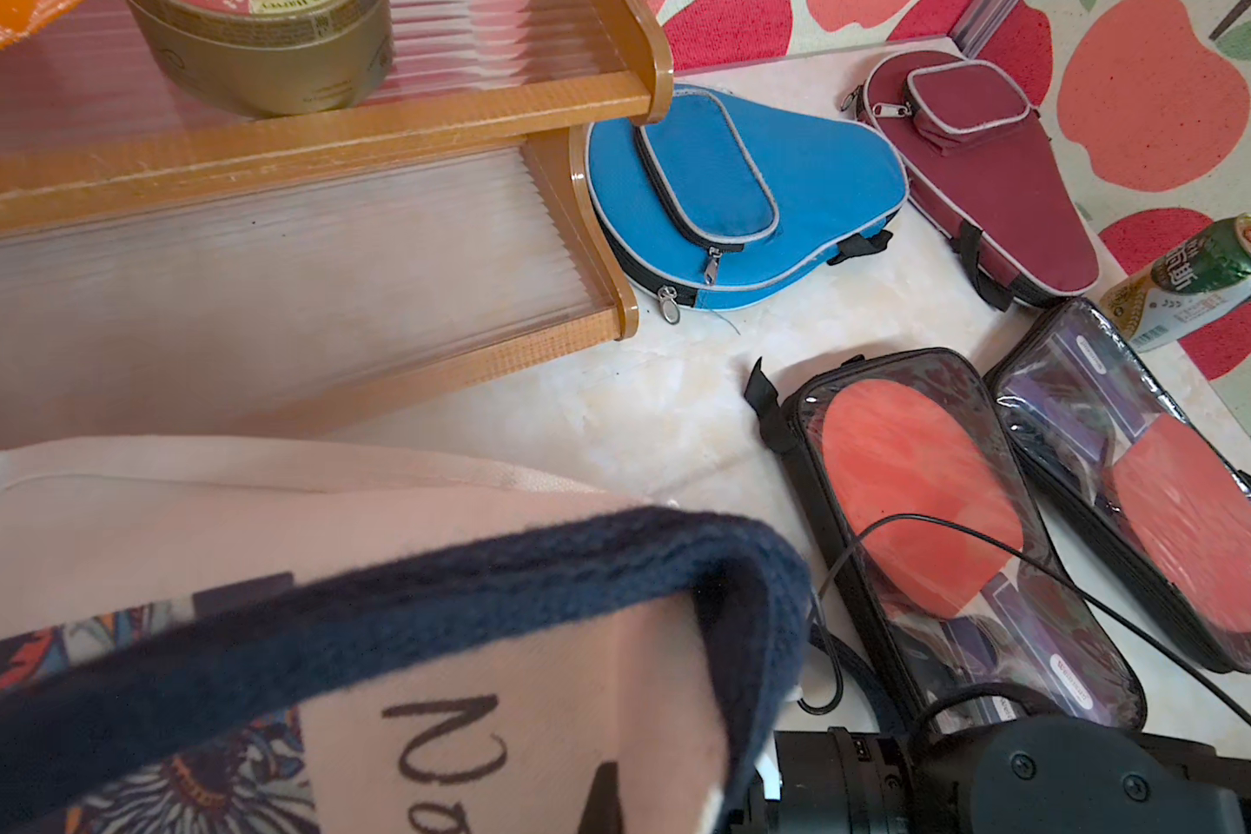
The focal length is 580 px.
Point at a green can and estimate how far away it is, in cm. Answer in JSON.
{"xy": [1235, 259], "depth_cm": 44.4}
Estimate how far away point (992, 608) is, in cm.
38.4
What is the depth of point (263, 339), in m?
0.359
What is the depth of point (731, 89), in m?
0.548
